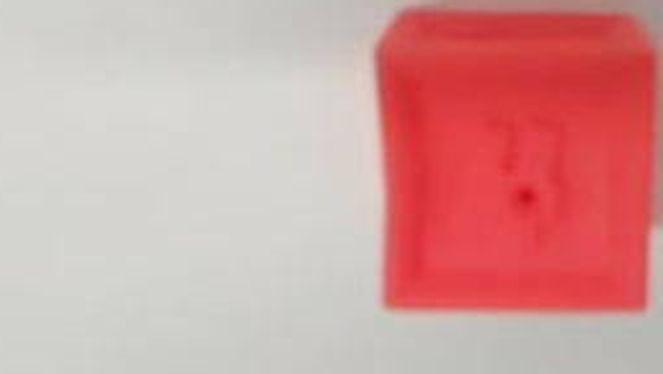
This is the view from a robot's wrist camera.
Grasp planning: width of the red cube at (517,117) in m? Reply in plain English.
Around 0.052 metres, I'd say.
